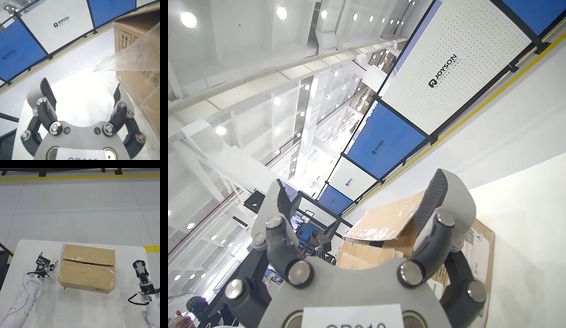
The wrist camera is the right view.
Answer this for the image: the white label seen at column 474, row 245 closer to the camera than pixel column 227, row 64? yes
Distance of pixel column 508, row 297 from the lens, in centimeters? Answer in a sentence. Looking through the camera, pixel column 508, row 297 is about 19.6 cm away.
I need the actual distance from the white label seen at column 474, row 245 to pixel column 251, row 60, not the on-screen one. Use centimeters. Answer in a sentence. The vector from the white label seen at column 474, row 245 to pixel column 251, row 60 has a length of 645.1 cm.
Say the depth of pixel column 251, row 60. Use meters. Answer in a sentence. Looking through the camera, pixel column 251, row 60 is about 4.348 m away.
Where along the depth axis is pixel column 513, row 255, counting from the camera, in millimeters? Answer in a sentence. The distance from the camera to pixel column 513, row 255 is 225 mm.
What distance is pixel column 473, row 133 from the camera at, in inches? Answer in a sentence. Along the camera's viewing axis, pixel column 473, row 133 is 63.5 in out.
